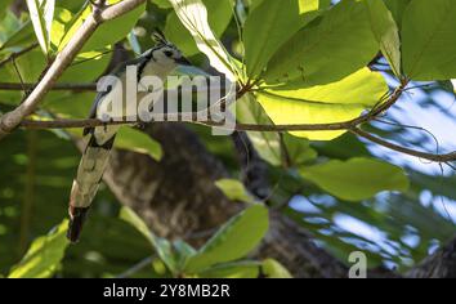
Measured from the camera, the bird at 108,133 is 3.17 meters away.
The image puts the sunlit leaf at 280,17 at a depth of 2.56 meters.
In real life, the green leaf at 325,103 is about 0.21 meters long.
